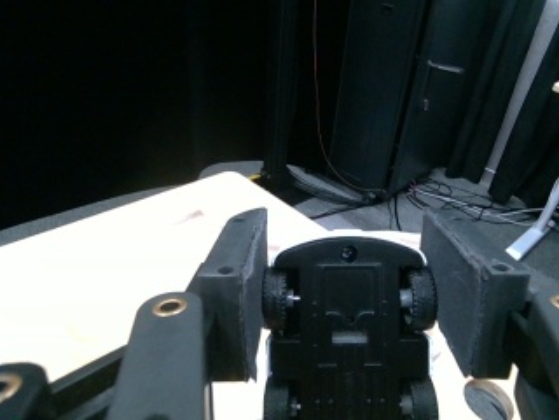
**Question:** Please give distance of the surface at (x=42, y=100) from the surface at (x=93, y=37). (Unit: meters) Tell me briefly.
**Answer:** Around 0.25 m, point to point.

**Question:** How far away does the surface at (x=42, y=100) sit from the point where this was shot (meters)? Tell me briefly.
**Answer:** Looks like 1.21 m.

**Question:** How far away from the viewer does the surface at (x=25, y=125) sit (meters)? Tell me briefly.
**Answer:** Close to 1.21 m.

